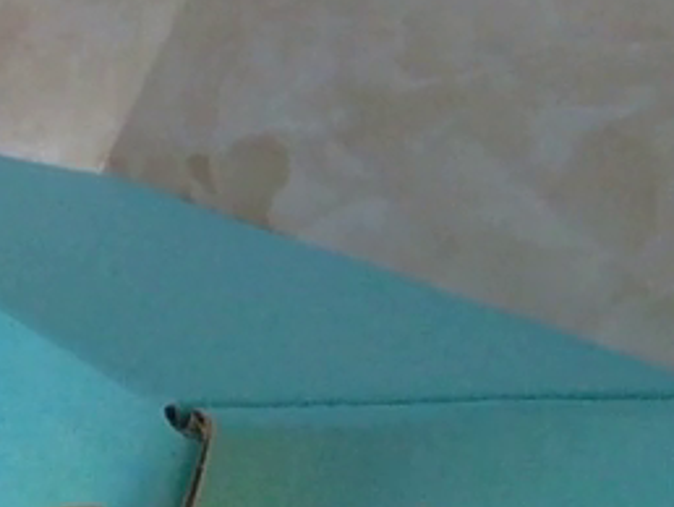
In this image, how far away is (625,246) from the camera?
0.203 metres

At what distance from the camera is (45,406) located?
108 mm

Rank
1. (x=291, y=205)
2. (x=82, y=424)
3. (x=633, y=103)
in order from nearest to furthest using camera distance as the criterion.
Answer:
(x=82, y=424) → (x=633, y=103) → (x=291, y=205)

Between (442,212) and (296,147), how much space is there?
4.9 centimetres

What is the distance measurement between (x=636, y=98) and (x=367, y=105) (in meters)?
0.068

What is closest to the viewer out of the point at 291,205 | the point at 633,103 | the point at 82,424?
the point at 82,424

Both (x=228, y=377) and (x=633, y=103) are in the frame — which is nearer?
(x=228, y=377)

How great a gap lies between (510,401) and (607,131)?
9.0 cm

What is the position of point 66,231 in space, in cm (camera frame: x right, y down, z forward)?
(-4.8, -0.4, 17.9)

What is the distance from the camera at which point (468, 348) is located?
163 mm

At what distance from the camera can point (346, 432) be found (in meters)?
0.108

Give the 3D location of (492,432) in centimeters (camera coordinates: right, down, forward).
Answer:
(1.9, 2.1, 12.8)

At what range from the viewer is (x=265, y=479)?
3.97 inches

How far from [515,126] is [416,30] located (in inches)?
1.45

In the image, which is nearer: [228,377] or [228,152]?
[228,377]

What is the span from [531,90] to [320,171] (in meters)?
0.060

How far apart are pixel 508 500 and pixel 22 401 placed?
63 mm

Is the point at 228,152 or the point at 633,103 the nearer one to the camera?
the point at 633,103

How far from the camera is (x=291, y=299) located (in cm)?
17.0

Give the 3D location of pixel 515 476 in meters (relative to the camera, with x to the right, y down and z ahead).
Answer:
(0.023, 0.028, 0.135)

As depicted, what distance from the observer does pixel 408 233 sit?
23.6 centimetres

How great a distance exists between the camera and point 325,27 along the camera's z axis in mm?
257

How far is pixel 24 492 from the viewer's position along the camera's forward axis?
0.350 feet
